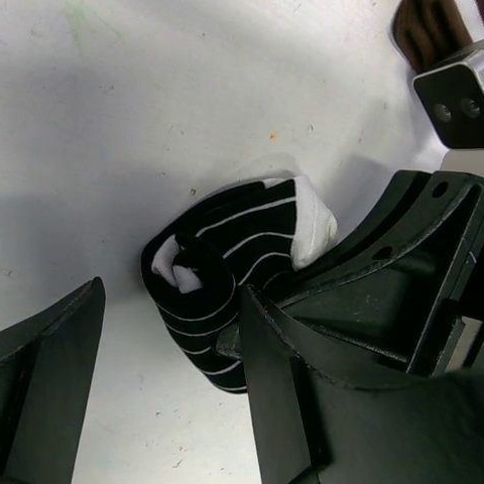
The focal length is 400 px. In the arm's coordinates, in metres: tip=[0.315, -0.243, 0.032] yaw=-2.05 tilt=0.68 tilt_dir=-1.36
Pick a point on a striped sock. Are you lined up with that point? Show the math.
Striped sock: at (213, 273)
Spot straight below the gripper: (152, 273)
Error right in the image ≈ 0.020 m
Error up in the image ≈ 0.001 m
Image right, in the arm's axes = (cos(yaw), sin(yaw)) = (cos(-2.05), sin(-2.05)) = (-0.461, -0.887)
Image up, in the arm's axes = (-sin(yaw), cos(yaw)) = (0.887, -0.461)
Move = error right × image right + error up × image up = 0.020 × (-0.461, -0.887) + 0.001 × (0.887, -0.461) = (-0.008, -0.018) m
Goal = tip + move = (0.315, -0.243) + (-0.008, -0.018) = (0.307, -0.261) m
Distance to move = √((-0.008)² + (-0.018)²) = 0.01970 m
Lined up (within 0.02 m)? 0.01970 < 0.02, so yes
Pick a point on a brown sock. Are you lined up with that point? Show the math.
Brown sock: at (431, 25)
Spot straight below the gripper: (152, 273)
Error right in the image ≈ 0.135 m
Error up in the image ≈ 0.093 m
Image right, in the arm's axes = (cos(yaw), sin(yaw)) = (cos(-2.05), sin(-2.05)) = (-0.461, -0.887)
Image up, in the arm's axes = (-sin(yaw), cos(yaw)) = (0.887, -0.461)
Move = error right × image right + error up × image up = 0.135 × (-0.461, -0.887) + 0.093 × (0.887, -0.461) = (0.020, -0.163) m
Goal = tip + move = (0.315, -0.243) + (0.020, -0.163) = (0.335, -0.406) m
Distance to move = √(0.020² + (-0.163)²) = 0.164 m
Lined up (within 0.02 m)? 0.164 ≥ 0.02, so no
